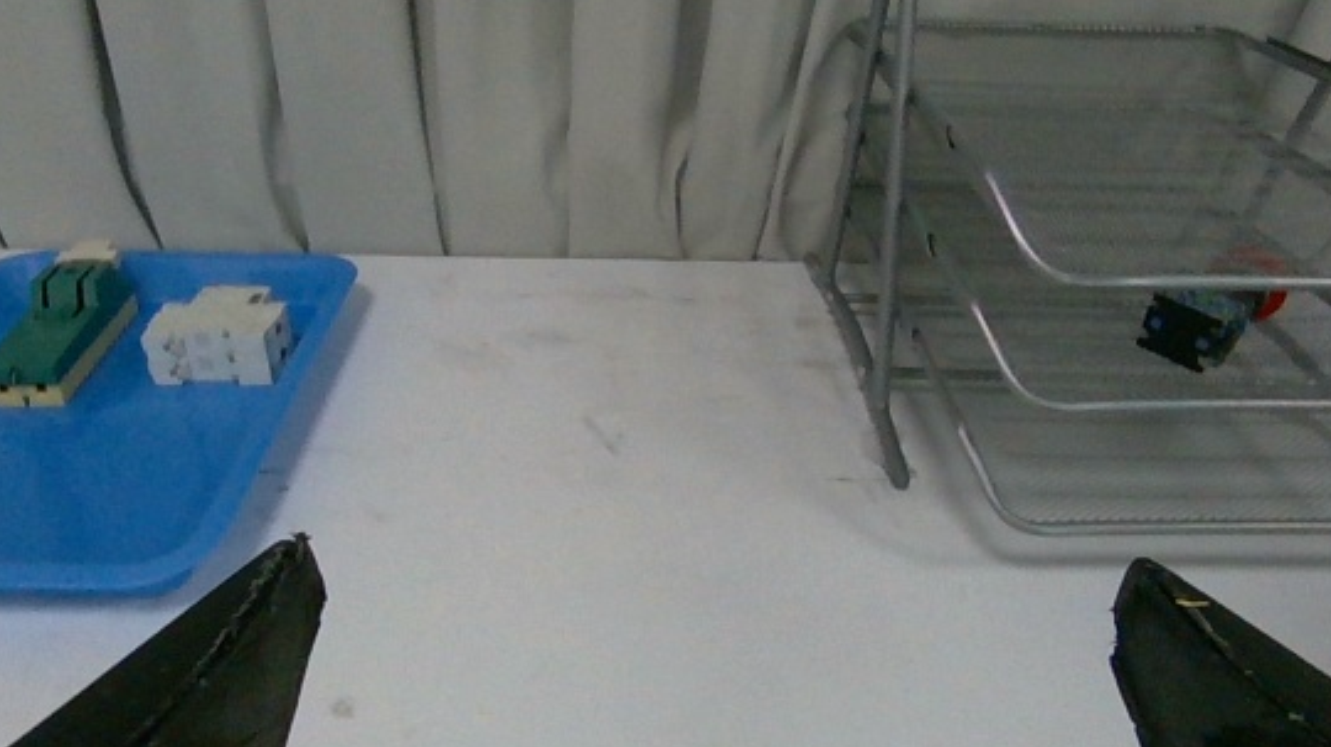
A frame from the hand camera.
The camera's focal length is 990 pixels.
**Question:** From this photo, how wide is the green-and-cream switch @ 60,331 (inches)? Number only.
**Answer:** 2.2

**Question:** How wide is the white block @ 215,341 from the gripper's point of view (inches)? Number only.
**Answer:** 3.3

